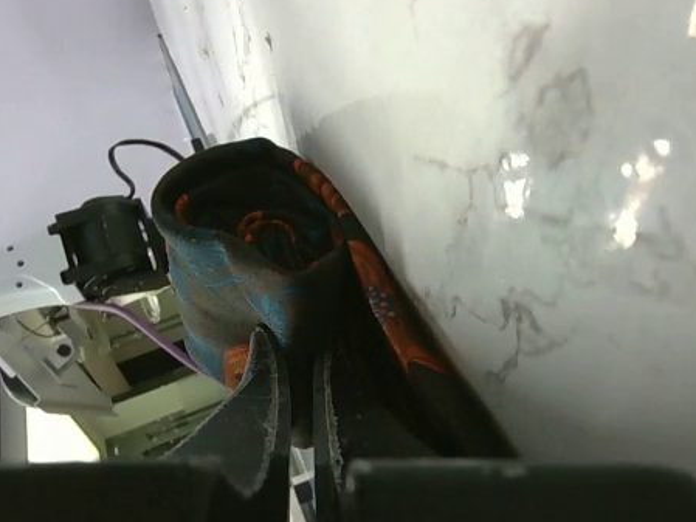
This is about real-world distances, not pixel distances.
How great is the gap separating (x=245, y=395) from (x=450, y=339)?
0.036 m

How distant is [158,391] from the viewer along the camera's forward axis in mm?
3998

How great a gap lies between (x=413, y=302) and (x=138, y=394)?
4.197 m

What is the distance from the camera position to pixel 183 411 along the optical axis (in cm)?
401.6

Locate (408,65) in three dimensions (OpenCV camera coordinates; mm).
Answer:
(8, -26, 82)

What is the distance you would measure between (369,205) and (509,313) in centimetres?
5.0

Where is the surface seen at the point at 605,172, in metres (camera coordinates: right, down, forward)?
(0.022, -0.008, 0.053)

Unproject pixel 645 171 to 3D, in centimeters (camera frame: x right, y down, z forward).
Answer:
(2.3, -0.7, 4.8)

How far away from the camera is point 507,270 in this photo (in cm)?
7.6

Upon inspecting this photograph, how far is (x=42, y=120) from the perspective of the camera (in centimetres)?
76.0

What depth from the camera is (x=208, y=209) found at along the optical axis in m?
0.156

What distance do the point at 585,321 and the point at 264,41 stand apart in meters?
0.130

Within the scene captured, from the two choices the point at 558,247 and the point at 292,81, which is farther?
the point at 292,81

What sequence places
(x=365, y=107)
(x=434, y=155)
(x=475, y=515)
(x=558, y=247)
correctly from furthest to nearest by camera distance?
(x=365, y=107), (x=434, y=155), (x=558, y=247), (x=475, y=515)

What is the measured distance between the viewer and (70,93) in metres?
0.754

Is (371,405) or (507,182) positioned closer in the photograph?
(507,182)

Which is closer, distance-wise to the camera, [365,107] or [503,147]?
[503,147]

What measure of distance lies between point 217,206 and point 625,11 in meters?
0.124

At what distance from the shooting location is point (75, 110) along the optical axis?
0.771 metres

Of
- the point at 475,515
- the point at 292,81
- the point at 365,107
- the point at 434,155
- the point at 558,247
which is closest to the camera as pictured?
the point at 475,515

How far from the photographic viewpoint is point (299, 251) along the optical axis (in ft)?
0.474

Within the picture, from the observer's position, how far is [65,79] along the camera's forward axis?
740 millimetres

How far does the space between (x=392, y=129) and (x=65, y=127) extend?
2.626ft
